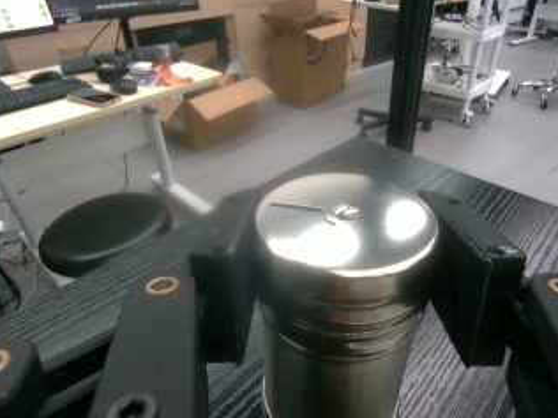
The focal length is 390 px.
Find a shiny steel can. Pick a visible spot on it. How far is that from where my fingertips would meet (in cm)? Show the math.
Where the fingertips would meet: at (333, 232), depth ≈ 11.4 cm
Shiny steel can: at (341, 286), depth ≈ 6.4 cm
Ahead = object depth - fingertip depth = 6.4 - 11.4 = -5.0 cm
Right of the fingertips ≈ -0.3 cm
Down from the fingertips ≈ 0.6 cm
Total distance = √(ahead² + right² + down²) = √((-5.0)² + (-0.3)² + 0.6²) = 5.0 cm
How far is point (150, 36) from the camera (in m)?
2.17
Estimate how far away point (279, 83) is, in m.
2.69
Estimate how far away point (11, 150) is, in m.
1.31
